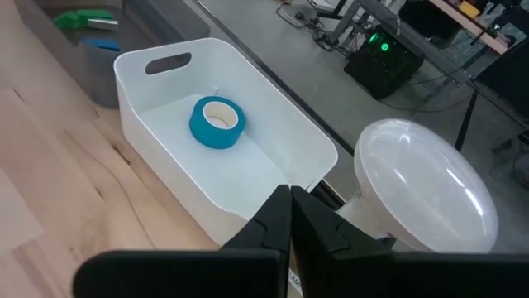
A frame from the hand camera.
Input: camera to the blue tape roll at 217,132 distance pls
Give it in millimeters.
Output: 297 mm
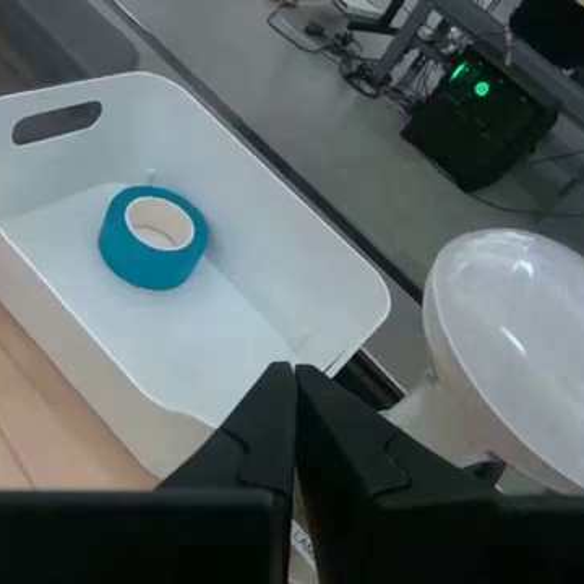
Input: camera to the blue tape roll at 154,226 distance pls
Give it in millimeters.
Output: 317 mm
